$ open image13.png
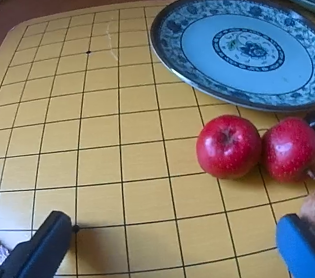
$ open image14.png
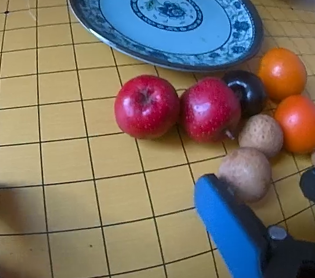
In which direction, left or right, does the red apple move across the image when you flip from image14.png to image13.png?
right
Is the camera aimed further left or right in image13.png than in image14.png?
left
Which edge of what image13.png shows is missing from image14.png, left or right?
left
